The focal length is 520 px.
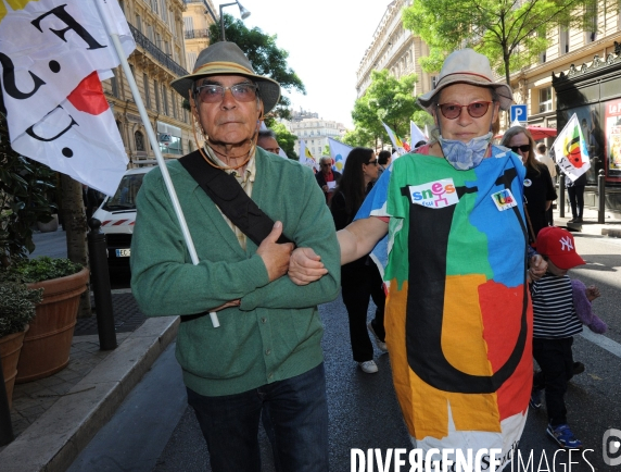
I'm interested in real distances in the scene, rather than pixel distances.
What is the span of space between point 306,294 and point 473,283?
2.25 feet

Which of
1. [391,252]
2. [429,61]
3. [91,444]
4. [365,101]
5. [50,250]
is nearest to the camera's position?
[391,252]

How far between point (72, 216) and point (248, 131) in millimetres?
5215

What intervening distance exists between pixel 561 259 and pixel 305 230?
1.96 meters

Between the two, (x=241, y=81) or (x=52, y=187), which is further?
(x=52, y=187)

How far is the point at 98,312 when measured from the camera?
5072 mm

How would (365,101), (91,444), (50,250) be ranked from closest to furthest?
(91,444), (50,250), (365,101)

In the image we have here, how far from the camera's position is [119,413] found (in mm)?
3979

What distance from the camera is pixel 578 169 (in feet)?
35.6

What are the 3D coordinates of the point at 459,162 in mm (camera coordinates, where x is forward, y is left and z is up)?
(2173, -618, 303)

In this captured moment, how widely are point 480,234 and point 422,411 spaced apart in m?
0.74

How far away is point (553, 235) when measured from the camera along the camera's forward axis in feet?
10.5

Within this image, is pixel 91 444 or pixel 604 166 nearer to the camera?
pixel 91 444

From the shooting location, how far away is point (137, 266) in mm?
1754

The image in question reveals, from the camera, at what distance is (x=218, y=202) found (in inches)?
71.9

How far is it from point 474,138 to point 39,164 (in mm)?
4291

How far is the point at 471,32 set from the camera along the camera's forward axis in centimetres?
1908

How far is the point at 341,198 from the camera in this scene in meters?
4.79

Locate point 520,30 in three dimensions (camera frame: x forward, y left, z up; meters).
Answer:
(18.56, -7.43, 7.24)

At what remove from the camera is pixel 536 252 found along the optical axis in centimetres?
324

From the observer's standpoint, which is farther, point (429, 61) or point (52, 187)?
point (429, 61)

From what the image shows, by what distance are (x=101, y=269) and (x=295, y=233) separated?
3.74 metres

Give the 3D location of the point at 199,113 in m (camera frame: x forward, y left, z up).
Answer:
(2.01, 0.43, 0.47)
